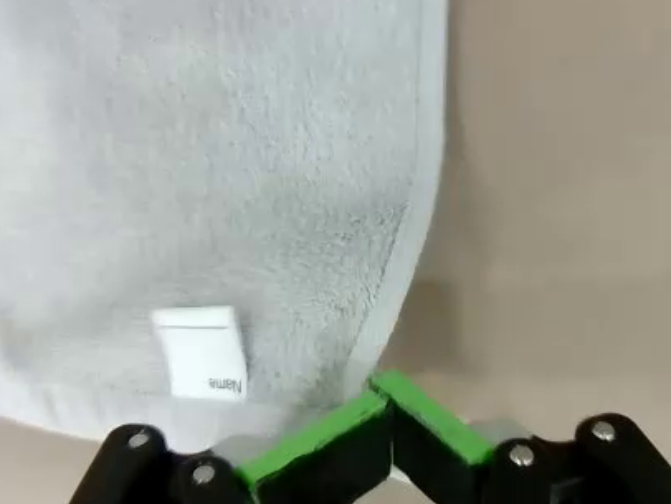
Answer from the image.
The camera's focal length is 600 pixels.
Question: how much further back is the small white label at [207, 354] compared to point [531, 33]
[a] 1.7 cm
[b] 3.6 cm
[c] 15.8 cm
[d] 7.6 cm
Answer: [b]

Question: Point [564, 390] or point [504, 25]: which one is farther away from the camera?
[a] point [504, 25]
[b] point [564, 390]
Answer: [b]

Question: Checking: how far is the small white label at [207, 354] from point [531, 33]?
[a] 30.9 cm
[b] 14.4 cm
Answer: [b]

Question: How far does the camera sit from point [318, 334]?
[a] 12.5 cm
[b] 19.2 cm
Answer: [b]

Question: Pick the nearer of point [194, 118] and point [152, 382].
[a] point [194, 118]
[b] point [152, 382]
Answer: [a]

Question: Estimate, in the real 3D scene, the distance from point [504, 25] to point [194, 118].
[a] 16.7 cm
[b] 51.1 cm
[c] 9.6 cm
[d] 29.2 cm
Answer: [c]

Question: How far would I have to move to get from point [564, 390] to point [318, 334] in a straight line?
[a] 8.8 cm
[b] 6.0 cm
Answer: [a]

